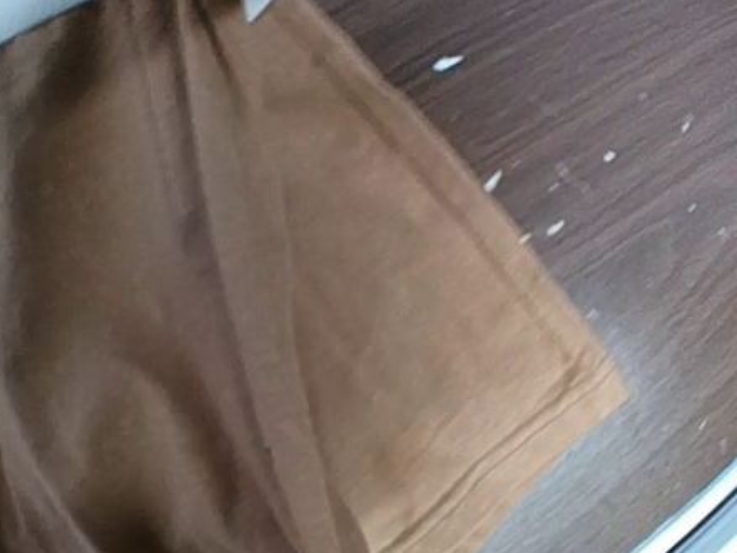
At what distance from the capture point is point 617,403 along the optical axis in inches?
6.95

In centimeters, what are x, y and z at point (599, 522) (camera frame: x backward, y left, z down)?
(-17.3, -8.2, 8.5)

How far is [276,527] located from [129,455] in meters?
0.047

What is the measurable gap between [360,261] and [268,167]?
40 millimetres

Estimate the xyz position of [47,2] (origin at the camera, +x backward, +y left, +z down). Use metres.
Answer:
(-0.156, 0.108, -0.097)

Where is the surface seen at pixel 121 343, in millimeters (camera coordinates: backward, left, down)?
(-150, 71, 18)

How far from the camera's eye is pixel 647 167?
184 mm

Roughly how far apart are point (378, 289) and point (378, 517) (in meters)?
0.072

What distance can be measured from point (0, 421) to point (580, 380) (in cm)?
19.0

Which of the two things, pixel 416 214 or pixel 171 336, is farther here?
pixel 416 214

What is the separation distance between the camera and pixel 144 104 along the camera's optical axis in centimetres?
16.1

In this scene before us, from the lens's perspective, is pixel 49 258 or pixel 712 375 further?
pixel 712 375

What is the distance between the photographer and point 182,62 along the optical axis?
0.534 ft

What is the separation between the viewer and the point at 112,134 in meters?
0.160

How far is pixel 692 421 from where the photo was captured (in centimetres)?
17.9

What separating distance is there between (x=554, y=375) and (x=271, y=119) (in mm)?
122

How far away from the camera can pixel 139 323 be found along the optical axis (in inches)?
5.98

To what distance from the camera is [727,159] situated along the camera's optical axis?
188 mm

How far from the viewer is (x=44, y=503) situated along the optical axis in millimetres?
143

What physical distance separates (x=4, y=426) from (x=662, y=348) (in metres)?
0.223

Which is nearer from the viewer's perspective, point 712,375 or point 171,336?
point 171,336
